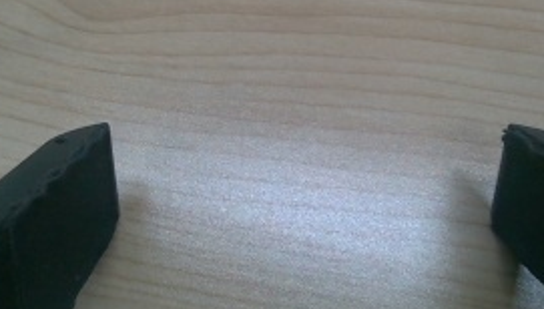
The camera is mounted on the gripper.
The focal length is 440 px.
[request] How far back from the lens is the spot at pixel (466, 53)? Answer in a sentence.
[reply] The range from the camera to the spot at pixel (466, 53) is 12.1 cm.
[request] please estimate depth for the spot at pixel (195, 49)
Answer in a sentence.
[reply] In this image, the depth of the spot at pixel (195, 49) is roughly 12.0 cm.
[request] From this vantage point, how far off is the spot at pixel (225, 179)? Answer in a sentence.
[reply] Seen from the camera, the spot at pixel (225, 179) lies at a depth of 10.6 cm.
